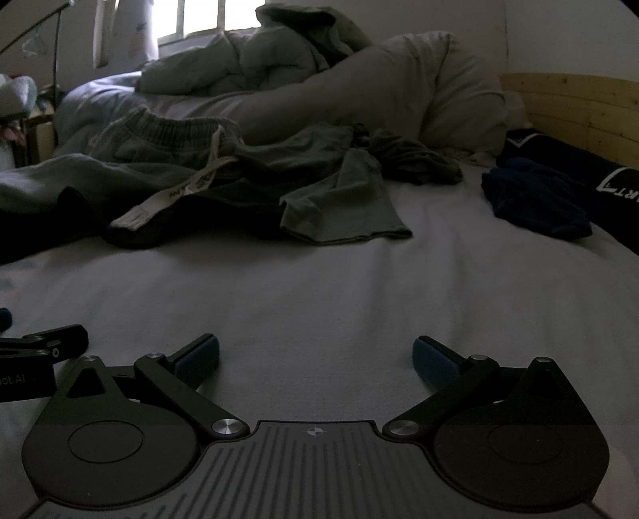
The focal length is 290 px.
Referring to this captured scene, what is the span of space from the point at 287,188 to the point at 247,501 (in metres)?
0.337

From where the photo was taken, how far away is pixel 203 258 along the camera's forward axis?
203 mm

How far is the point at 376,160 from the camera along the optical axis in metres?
0.382

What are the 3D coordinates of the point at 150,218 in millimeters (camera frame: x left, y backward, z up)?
(158, -244, 44)

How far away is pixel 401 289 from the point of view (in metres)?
0.174

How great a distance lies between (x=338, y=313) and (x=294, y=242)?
0.286 ft

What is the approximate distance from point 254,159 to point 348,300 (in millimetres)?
295

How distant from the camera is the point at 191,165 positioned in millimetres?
368

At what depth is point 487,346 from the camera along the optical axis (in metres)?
0.133

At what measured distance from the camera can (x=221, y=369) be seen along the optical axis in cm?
12.1

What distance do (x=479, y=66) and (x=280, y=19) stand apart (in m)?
0.538

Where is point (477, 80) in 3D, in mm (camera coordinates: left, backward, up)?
(-420, -586, 492)

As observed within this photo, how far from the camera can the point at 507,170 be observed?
14.35 inches

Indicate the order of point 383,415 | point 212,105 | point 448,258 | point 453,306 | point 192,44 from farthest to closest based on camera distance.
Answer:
point 192,44
point 212,105
point 448,258
point 453,306
point 383,415

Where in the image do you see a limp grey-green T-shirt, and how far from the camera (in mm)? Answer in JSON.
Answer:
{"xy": [348, 204], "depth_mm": 286}

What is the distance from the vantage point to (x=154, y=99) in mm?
576

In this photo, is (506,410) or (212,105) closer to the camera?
(506,410)

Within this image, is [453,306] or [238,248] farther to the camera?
[238,248]
